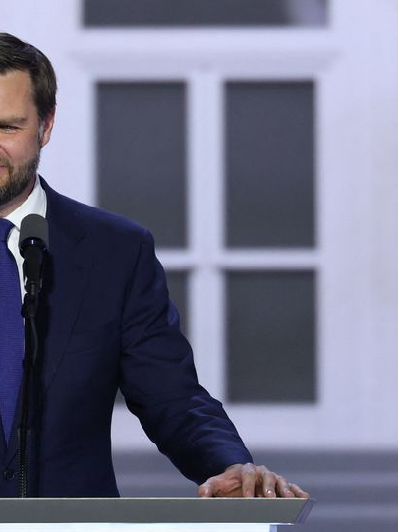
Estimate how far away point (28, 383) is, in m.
13.125
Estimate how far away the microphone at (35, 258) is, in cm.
1315.8
